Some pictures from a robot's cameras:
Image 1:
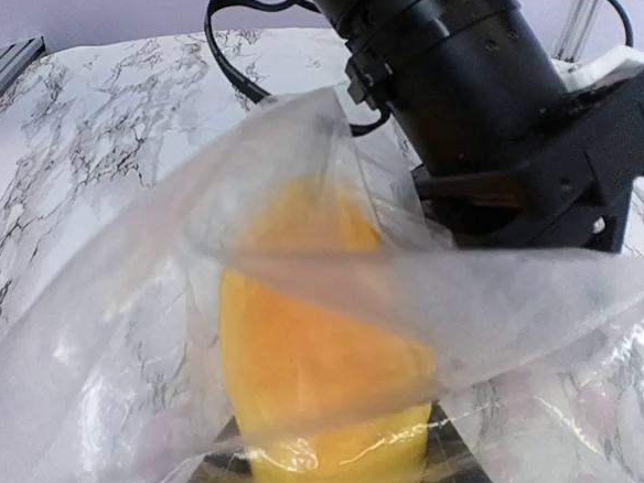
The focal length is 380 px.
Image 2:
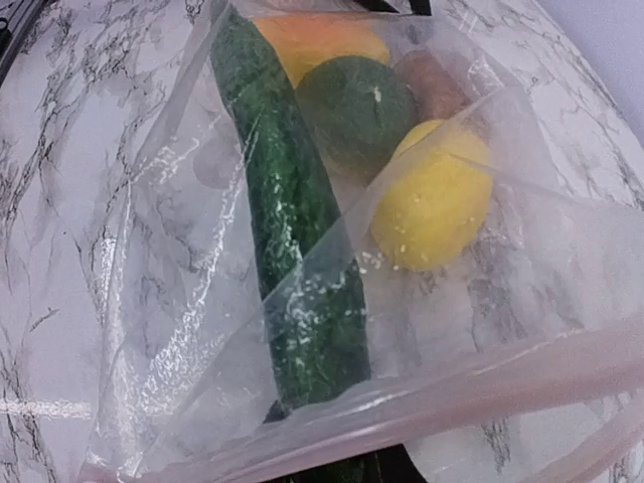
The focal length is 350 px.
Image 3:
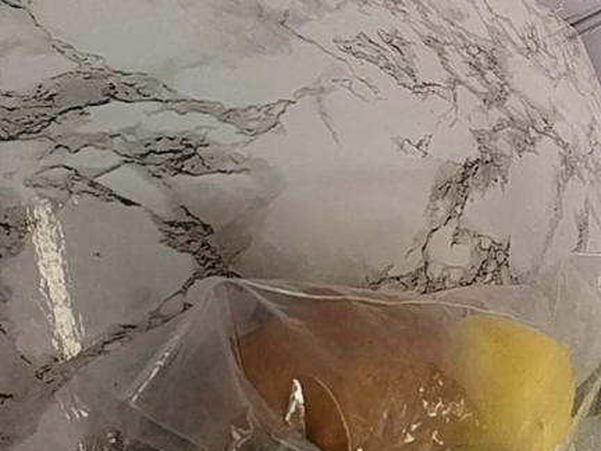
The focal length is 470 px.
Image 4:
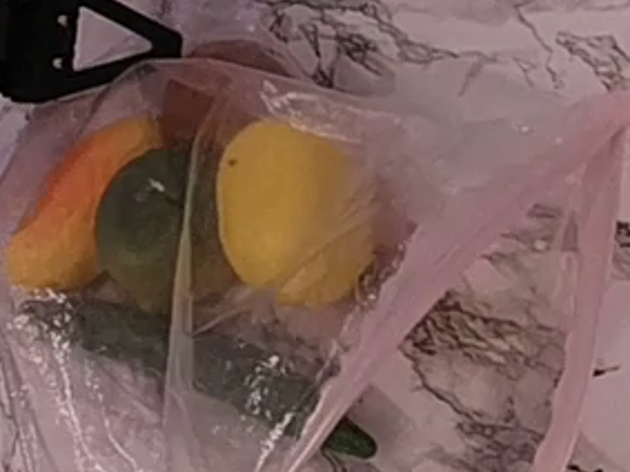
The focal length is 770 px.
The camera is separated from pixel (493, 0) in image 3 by 15.8 inches.
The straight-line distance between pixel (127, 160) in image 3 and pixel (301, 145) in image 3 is 2.8 inches.
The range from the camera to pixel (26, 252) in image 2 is 7.1 inches.
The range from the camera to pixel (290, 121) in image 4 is 12.5 inches.
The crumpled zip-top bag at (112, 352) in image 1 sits 4.8 inches from the camera.
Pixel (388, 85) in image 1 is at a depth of 4.2 inches.
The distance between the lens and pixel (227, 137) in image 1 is 8.0 inches.
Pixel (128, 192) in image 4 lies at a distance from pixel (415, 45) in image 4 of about 6.3 inches.
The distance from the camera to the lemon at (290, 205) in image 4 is 11.7 inches.
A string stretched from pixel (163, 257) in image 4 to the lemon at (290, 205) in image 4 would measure 2.8 inches.
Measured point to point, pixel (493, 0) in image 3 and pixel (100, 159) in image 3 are 16.5 inches apart.
